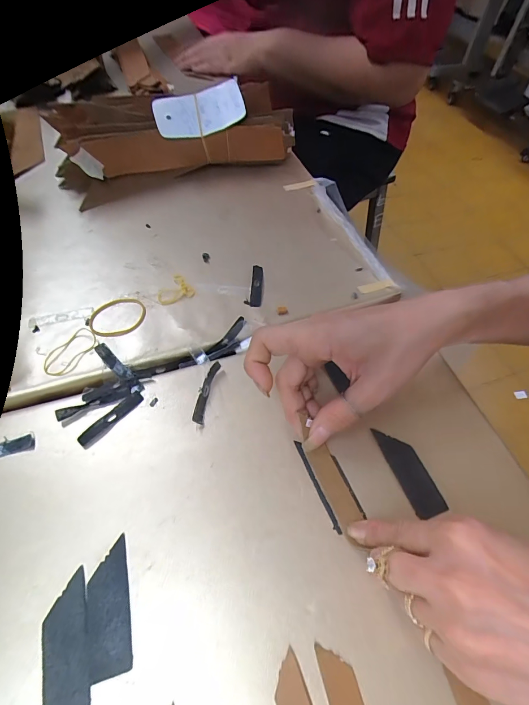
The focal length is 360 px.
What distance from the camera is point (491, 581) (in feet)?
0.488

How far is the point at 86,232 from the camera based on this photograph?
38.9cm

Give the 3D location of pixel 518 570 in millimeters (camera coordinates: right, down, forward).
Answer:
(106, 91, 151)

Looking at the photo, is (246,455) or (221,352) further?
(221,352)

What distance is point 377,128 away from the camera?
719 mm

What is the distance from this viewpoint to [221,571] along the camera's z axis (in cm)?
21.7

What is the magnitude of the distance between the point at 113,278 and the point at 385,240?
1345mm

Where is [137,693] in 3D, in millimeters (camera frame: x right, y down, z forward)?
(-66, 176, 186)

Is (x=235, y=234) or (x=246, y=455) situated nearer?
(x=246, y=455)

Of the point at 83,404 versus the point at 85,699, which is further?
the point at 83,404

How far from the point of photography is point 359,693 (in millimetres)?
187

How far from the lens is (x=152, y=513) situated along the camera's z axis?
0.235 meters

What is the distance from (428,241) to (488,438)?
4.925ft

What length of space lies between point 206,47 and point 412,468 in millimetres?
835

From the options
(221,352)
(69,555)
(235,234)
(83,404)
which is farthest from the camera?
(235,234)

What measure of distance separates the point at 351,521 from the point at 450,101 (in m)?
2.851

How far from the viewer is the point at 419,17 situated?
1.596 ft

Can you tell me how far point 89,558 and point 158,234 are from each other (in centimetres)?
30.5

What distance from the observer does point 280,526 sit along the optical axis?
23.1cm

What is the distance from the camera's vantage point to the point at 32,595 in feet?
0.684

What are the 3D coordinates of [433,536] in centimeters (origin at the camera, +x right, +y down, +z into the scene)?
(8.2, 8.9, 17.6)

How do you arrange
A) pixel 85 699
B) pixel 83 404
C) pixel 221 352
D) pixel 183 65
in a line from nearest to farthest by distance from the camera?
1. pixel 85 699
2. pixel 83 404
3. pixel 221 352
4. pixel 183 65

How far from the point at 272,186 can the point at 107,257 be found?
8.50 inches
